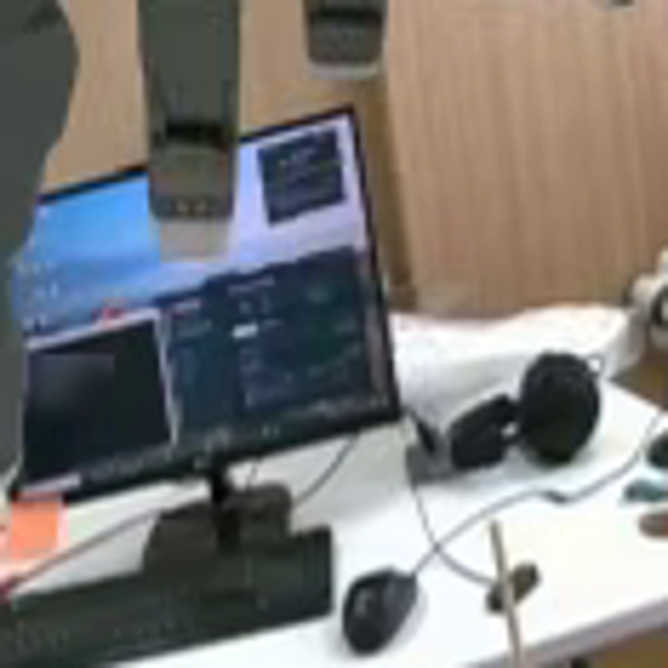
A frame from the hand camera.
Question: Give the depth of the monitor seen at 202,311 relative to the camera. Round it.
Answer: 104 cm

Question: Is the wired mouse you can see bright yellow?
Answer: No, the wired mouse is black.

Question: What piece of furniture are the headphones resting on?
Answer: The white table

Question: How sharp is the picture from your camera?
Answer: The picture is blurry and low in detail.

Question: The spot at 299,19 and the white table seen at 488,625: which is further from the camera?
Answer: the spot at 299,19

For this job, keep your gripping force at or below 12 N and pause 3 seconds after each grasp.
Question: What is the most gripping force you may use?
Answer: 12 N

